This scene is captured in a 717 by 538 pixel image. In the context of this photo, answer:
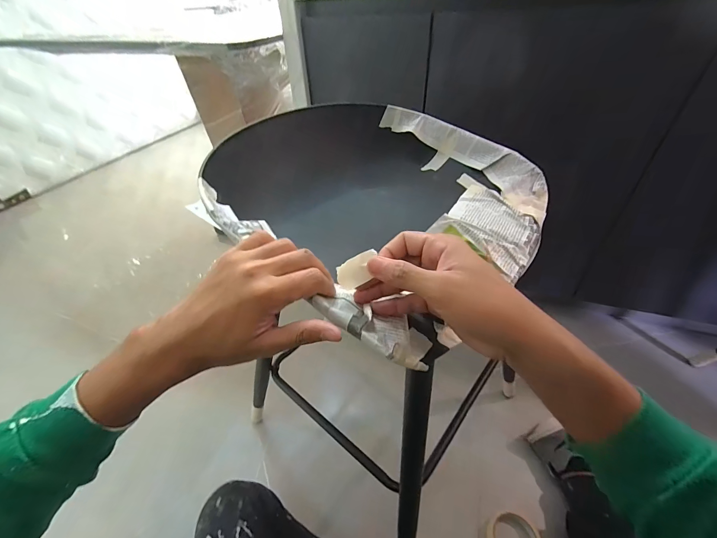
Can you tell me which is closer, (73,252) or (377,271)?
(377,271)

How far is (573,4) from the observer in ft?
2.185

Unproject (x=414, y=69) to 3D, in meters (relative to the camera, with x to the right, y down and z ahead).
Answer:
(0.125, -0.442, 0.701)

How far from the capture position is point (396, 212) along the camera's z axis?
0.518m

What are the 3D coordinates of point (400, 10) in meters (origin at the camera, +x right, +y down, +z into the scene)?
(0.083, -0.507, 0.619)

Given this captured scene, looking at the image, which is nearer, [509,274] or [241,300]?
[241,300]

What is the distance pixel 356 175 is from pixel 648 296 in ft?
3.200

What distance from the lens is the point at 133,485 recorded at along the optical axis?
0.673 meters

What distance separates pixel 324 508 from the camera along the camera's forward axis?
2.145ft

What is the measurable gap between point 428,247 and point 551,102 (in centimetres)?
72.2

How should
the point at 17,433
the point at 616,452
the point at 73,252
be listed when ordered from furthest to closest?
the point at 73,252, the point at 17,433, the point at 616,452

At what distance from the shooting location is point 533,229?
43.6 centimetres

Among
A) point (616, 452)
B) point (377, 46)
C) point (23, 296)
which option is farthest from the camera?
point (23, 296)

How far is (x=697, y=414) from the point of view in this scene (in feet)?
2.851

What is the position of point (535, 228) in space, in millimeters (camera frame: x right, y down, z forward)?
(244, -56, 437)

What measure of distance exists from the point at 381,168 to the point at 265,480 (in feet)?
2.359

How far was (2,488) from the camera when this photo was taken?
0.224m

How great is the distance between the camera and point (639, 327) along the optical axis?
968 mm

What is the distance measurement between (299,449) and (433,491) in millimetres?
309

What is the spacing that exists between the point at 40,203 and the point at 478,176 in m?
2.515

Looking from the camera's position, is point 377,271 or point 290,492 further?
point 290,492

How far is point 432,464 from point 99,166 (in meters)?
2.721

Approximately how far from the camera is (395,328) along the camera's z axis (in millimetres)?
290
